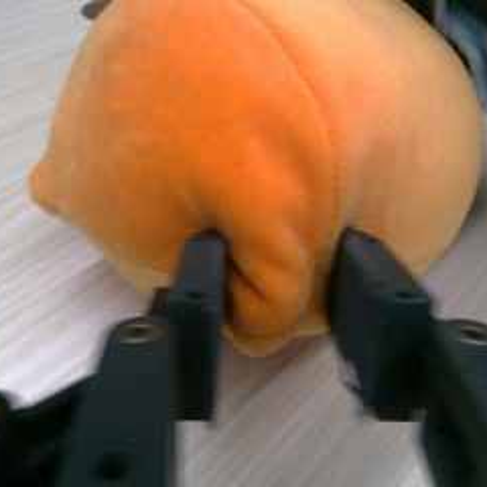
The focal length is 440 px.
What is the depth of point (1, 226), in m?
0.195
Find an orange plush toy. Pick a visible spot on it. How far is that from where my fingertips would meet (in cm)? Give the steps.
Where the fingertips would meet: at (279, 272), depth ≈ 11.4 cm
Orange plush toy: at (266, 120), depth ≈ 8.4 cm
Ahead = object depth − fingertip depth = 8.4 − 11.4 = -3.0 cm
Right of the fingertips ≈ -0.5 cm
Down from the fingertips ≈ -3.1 cm
Total distance = √(ahead² + right² + down²) = √((-3.0)² + (-0.5)² + (-3.1)²) = 4.3 cm
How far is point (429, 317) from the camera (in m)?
0.070
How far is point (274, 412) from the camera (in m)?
0.143
